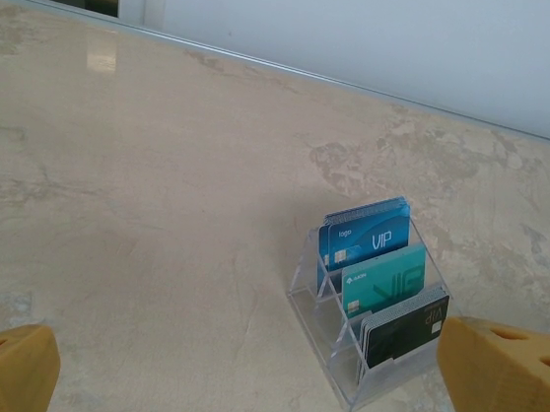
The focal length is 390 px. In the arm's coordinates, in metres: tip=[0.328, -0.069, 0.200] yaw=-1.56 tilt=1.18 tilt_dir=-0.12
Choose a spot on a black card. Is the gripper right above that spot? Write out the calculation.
Black card: at (407, 329)
Spot straight below the gripper: below the image
Gap right in the image ≈ 0.166 m
Gap up in the image ≈ 0.072 m
Image right, in the arm's axes = (cos(yaw), sin(yaw)) = (cos(-1.56), sin(-1.56)) = (0.011, -1.000)
Image up, in the arm's axes = (-sin(yaw), cos(yaw)) = (1.000, 0.011)
Move = gap right · image right + gap up · image up = 0.166 · (0.011, -1.000) + 0.072 · (1.000, 0.011) = (0.074, -0.165) m
New position = tip + move = (0.328, -0.069) + (0.074, -0.165) = (0.402, -0.234) m
Distance to move = √(0.074² + (-0.165)²) = 0.181 m
Lined up (within 0.02 m)? 0.181 ≥ 0.02, so no
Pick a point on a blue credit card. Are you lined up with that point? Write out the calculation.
Blue credit card: at (363, 235)
Spot straight below the gripper: below the image
Gap right in the image ≈ 0.129 m
Gap up in the image ≈ 0.134 m
Image right, in the arm's axes = (cos(yaw), sin(yaw)) = (cos(-1.56), sin(-1.56)) = (0.011, -1.000)
Image up, in the arm's axes = (-sin(yaw), cos(yaw)) = (1.000, 0.011)
Move = gap right · image right + gap up · image up = 0.129 · (0.011, -1.000) + 0.134 · (1.000, 0.011) = (0.135, -0.128) m
New position = tip + move = (0.328, -0.069) + (0.135, -0.128) = (0.463, -0.197) m
Distance to move = √(0.135² + (-0.128)²) = 0.186 m
Lined up (within 0.02 m)? 0.186 ≥ 0.02, so no
